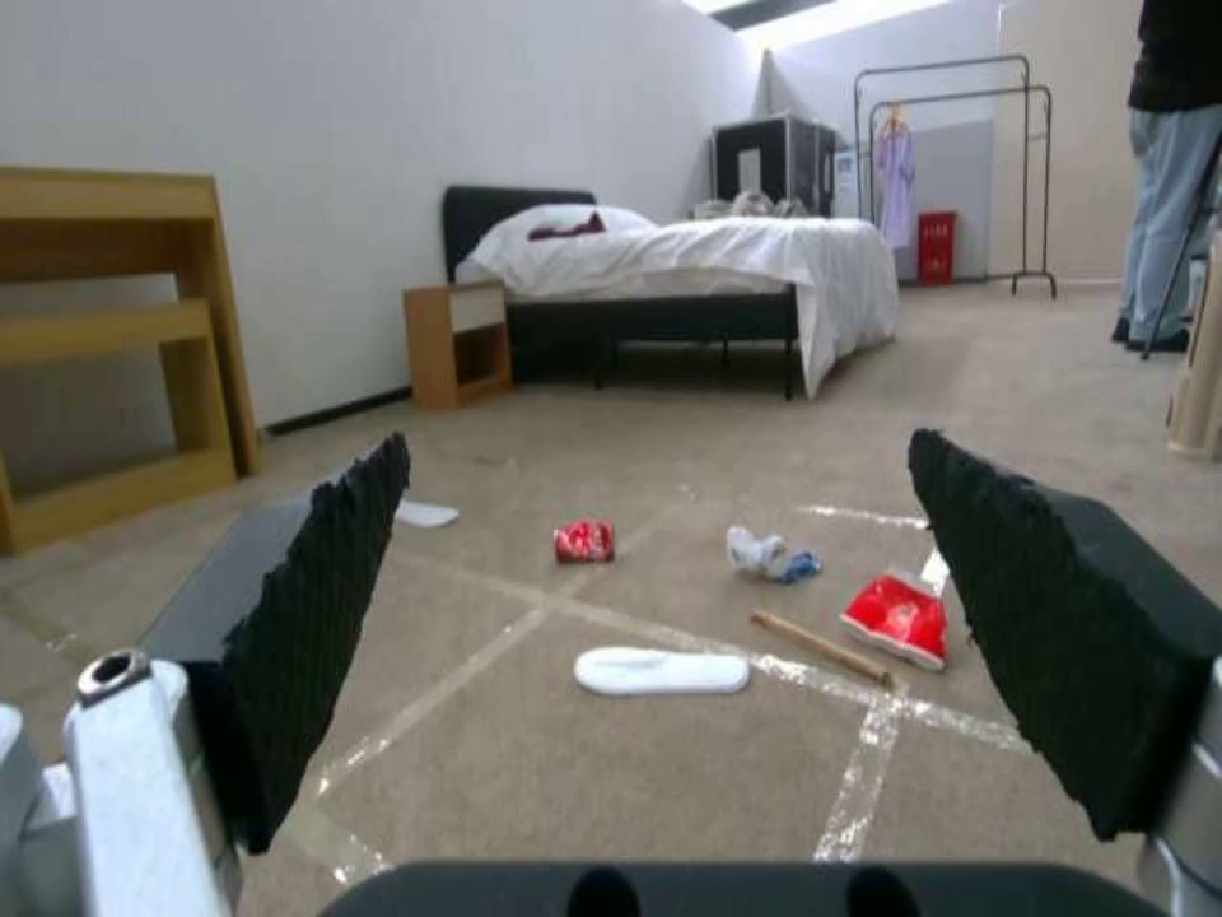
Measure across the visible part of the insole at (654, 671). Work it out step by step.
True size ≈ 27.9 cm
Edge pixels: (573, 671), (750, 671)
Apparent size = 750 - 573 = 177 px
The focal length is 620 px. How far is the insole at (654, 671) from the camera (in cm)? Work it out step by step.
Depth = focal length · true size / apparent size = 620 · 27.9 / 177 = 97.7 cm
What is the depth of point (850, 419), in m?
2.18
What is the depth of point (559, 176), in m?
4.28
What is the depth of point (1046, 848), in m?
0.65
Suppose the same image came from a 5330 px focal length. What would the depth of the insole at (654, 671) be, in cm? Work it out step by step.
Depth = focal length · true size / apparent size = 5330 · 27.9 / 177 = 840.2 cm
